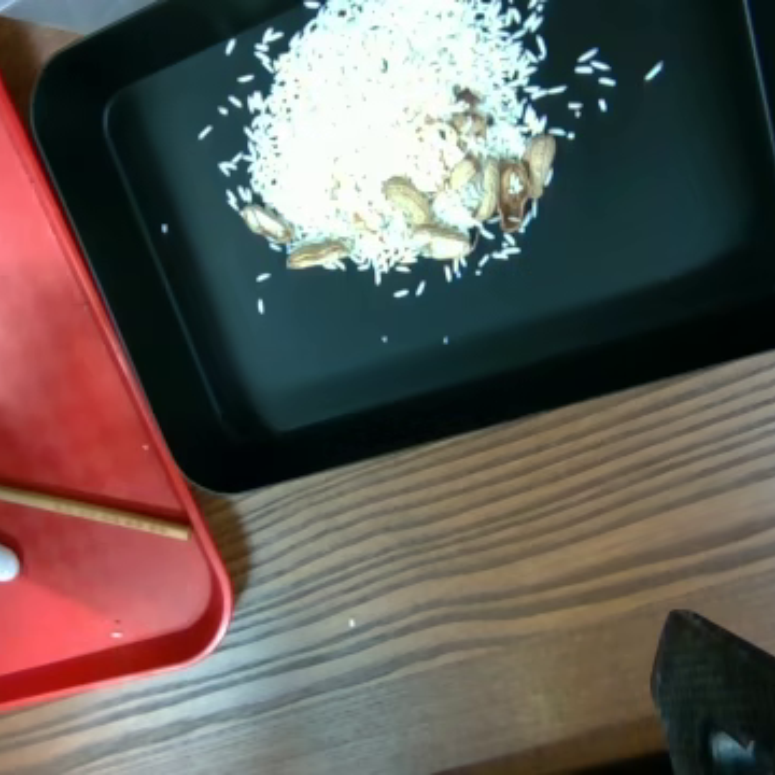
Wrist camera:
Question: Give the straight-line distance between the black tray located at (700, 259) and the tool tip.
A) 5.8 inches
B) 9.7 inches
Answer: B

